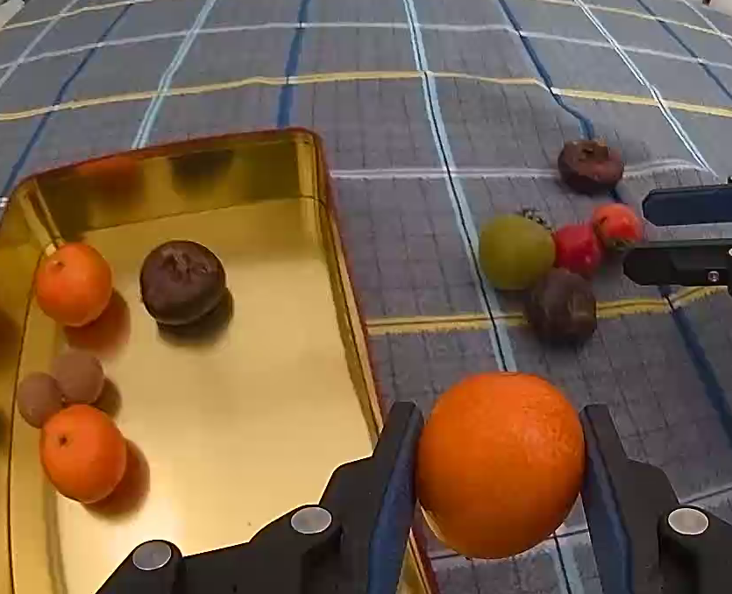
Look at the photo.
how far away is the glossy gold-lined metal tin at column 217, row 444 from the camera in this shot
~21.9 cm

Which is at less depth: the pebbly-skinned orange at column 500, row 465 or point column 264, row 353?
The pebbly-skinned orange at column 500, row 465

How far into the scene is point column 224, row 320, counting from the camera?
~25.7 cm

